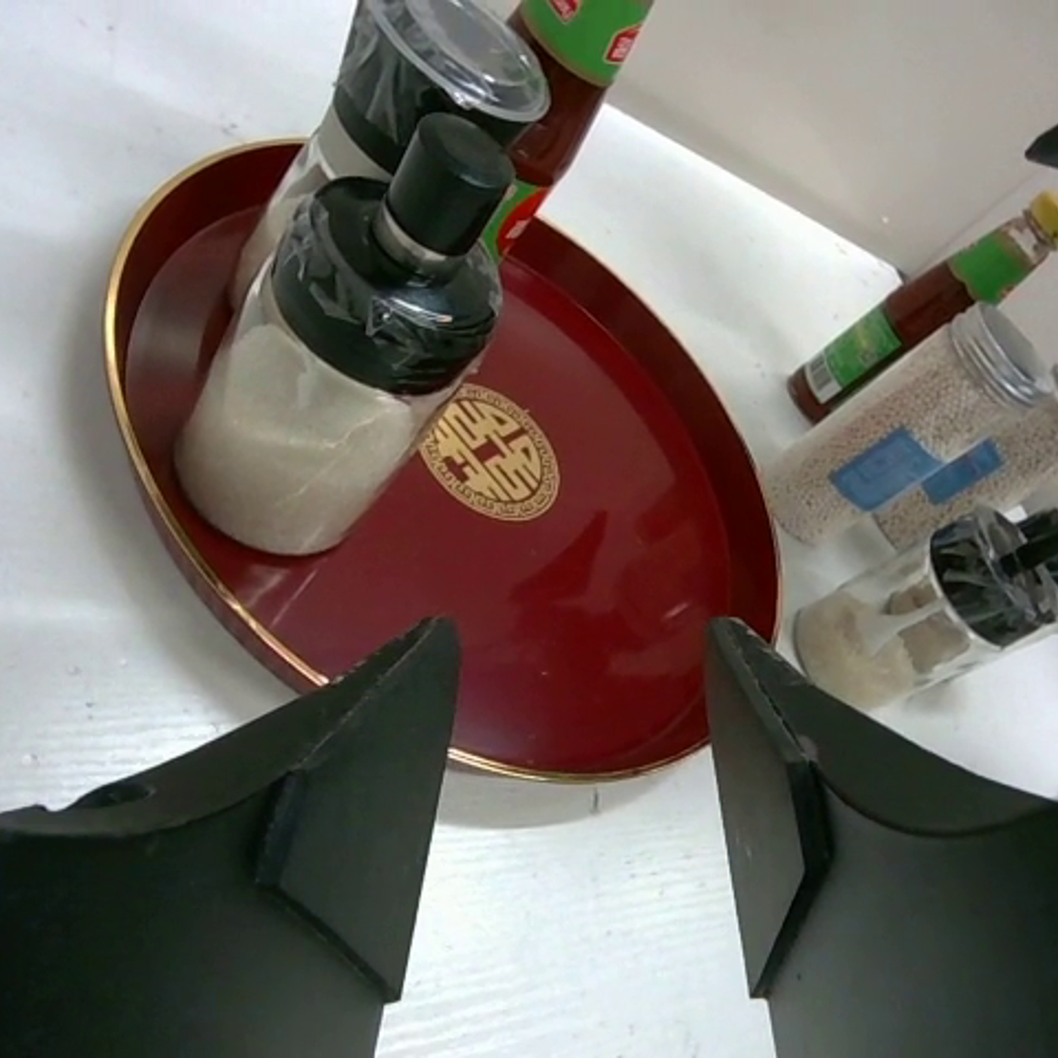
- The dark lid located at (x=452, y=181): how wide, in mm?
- 24mm
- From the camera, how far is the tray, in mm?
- 382mm
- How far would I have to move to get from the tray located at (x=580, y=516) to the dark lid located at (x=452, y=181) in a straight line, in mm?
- 200mm
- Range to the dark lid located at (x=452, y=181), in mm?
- 197mm
